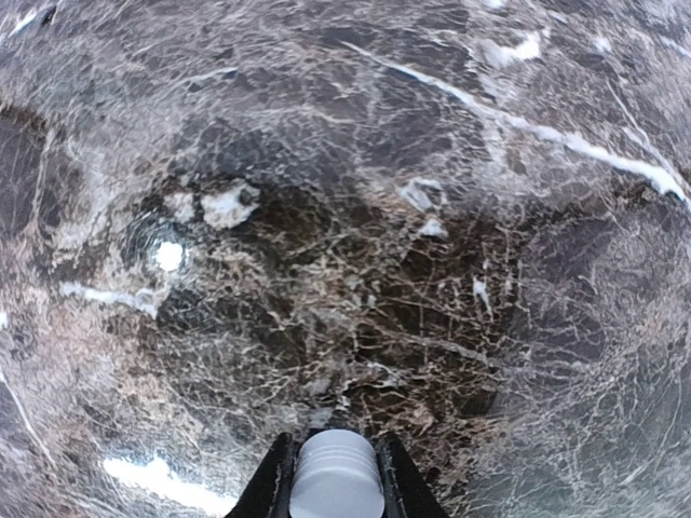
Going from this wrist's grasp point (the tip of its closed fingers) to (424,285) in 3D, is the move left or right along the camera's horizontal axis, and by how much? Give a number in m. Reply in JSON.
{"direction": "right", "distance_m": 0.023}

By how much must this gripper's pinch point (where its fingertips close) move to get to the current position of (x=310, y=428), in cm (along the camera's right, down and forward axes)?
(-0.7, -0.4, 0.4)

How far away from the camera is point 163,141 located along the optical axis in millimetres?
102

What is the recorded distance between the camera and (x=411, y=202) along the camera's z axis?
0.098 metres

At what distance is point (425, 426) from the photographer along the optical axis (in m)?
0.096

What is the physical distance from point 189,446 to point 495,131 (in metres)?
0.133

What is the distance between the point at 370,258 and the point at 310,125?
0.134 ft

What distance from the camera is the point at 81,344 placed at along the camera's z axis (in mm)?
102

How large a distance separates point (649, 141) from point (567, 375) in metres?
0.087

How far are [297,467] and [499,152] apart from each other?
4.05 inches

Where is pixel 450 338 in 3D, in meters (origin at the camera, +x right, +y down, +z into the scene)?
(0.031, 0.021, 0.096)

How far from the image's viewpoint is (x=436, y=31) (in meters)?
0.099

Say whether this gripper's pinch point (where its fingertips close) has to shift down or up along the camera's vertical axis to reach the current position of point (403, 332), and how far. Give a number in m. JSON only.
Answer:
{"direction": "up", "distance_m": 0.032}

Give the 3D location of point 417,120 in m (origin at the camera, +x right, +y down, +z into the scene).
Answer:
(0.023, -0.040, 0.098)

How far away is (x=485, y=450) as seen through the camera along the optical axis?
0.310 feet

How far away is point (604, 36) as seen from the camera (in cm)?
9.6

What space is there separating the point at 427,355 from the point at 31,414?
0.149m

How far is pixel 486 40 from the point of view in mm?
98

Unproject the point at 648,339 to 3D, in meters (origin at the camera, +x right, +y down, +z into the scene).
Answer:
(0.106, 0.027, 0.092)

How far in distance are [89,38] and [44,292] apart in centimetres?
10.0

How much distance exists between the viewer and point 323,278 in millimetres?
98

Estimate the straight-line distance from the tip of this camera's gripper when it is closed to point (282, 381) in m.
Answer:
0.024
